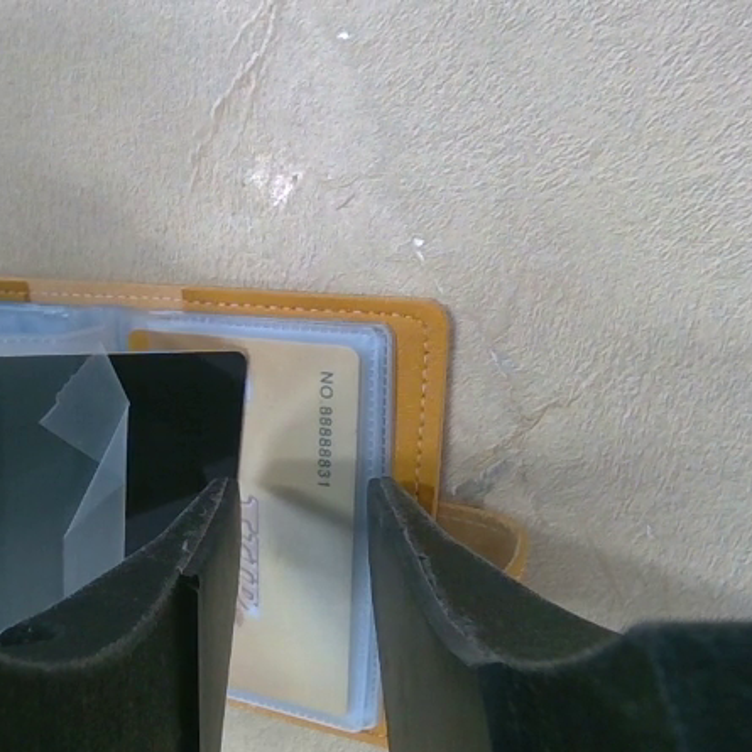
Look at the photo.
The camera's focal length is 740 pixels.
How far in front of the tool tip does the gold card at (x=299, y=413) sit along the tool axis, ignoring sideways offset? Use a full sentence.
The gripper's remaining advance to be level with the gold card at (x=299, y=413) is 1.8 centimetres.
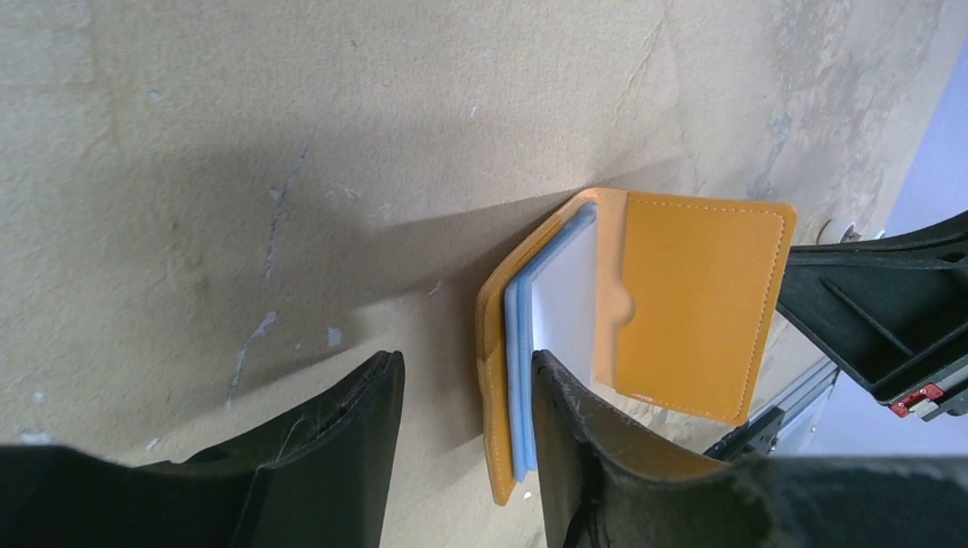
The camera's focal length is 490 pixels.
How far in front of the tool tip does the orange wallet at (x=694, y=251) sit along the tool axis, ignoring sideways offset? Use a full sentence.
The gripper's remaining advance to be level with the orange wallet at (x=694, y=251) is 5.4 centimetres.
